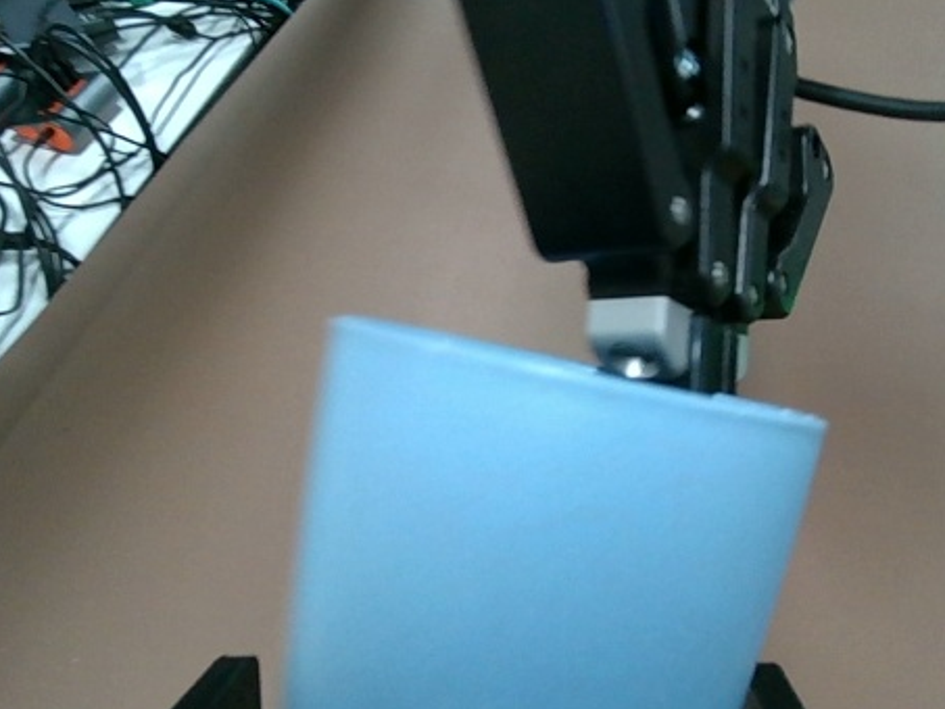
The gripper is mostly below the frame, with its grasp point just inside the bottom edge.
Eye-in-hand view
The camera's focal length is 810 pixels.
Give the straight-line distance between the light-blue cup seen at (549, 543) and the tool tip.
around 6.2 cm
